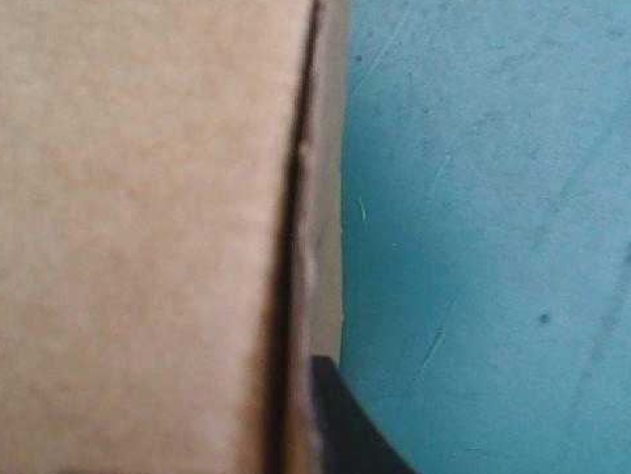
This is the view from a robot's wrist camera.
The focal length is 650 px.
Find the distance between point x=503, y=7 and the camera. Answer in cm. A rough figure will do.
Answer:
about 23 cm
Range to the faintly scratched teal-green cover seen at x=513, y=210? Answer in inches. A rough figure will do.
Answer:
about 9 in
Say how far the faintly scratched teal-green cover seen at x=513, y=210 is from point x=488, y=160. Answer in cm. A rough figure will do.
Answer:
about 2 cm
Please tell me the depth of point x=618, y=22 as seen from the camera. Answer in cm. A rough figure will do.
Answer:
about 22 cm
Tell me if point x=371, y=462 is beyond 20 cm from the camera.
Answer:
no
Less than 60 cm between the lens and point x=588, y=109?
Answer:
yes
